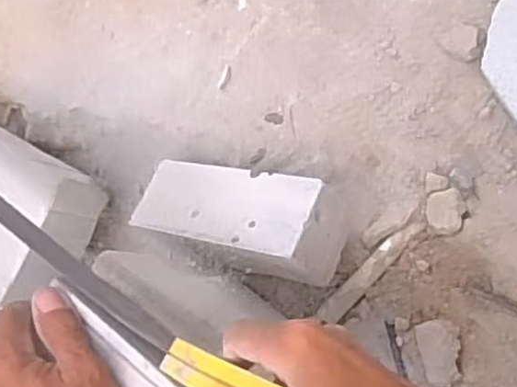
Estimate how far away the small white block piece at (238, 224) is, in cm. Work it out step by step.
Edge pixels: (142, 196), (346, 238)
Physical span ≈ 18.6 cm
Apparent span = √((346 − 142)² + (238 − 196)²) = 208 px
Focal length ≈ 690 px
Depth = focal length × physical span / apparent span = 690 × 18.6 / 208 = 61.7 cm
